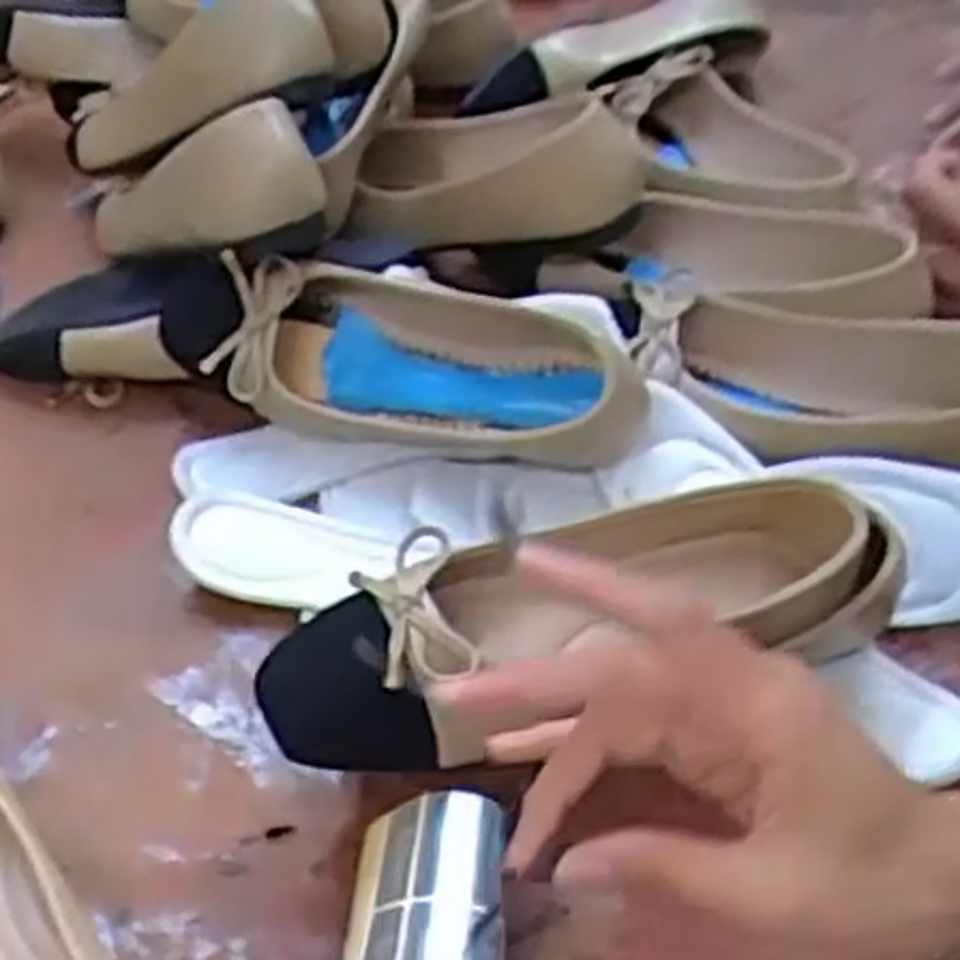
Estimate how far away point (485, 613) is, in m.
0.46
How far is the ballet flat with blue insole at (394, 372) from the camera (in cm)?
62.1
